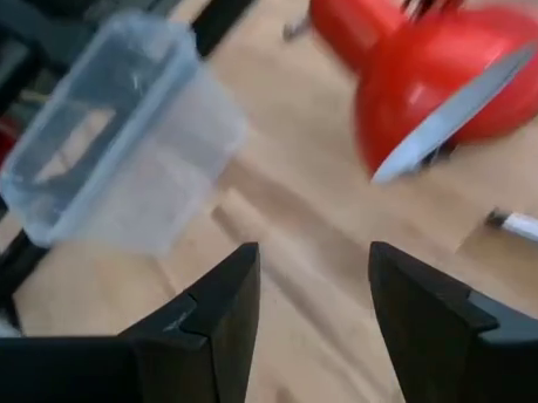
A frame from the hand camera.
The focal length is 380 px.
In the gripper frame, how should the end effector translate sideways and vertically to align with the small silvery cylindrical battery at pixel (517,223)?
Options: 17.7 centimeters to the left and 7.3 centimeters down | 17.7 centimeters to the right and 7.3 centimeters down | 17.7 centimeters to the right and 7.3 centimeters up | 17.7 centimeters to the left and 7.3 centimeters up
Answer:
17.7 centimeters to the right and 7.3 centimeters down
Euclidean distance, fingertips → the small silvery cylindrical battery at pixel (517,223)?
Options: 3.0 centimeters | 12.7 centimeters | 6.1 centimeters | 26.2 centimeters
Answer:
26.2 centimeters
